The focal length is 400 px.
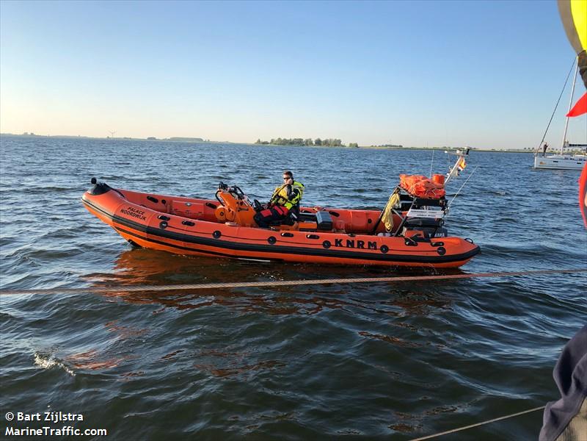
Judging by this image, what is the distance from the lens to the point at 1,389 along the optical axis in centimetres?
392

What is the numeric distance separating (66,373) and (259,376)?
2020mm

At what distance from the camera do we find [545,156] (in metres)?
39.2

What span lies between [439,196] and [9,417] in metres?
7.03

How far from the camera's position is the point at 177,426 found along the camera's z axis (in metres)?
3.48

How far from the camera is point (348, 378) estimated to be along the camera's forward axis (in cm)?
423

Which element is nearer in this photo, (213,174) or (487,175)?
(213,174)

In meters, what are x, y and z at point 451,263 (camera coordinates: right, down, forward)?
(3.06, 0.83, 7.73)

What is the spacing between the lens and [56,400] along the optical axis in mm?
3789

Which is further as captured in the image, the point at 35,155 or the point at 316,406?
the point at 35,155

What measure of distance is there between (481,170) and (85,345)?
1624 inches

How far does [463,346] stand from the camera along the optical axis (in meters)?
5.02

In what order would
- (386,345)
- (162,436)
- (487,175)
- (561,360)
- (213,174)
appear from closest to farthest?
(561,360) < (162,436) < (386,345) < (213,174) < (487,175)

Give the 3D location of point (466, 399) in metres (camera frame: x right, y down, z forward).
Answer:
(1.70, 1.76, 3.94)

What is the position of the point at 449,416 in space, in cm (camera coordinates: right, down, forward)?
(144, 180, 369)

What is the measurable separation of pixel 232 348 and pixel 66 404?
5.77ft

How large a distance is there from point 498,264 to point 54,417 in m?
8.14

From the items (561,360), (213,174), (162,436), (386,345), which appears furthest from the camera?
(213,174)

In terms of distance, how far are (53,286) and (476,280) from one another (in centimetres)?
737

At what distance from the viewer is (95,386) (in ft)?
13.1

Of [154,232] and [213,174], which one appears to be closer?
[154,232]

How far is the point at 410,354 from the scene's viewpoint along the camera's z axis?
4785 mm

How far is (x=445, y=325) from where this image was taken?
221 inches
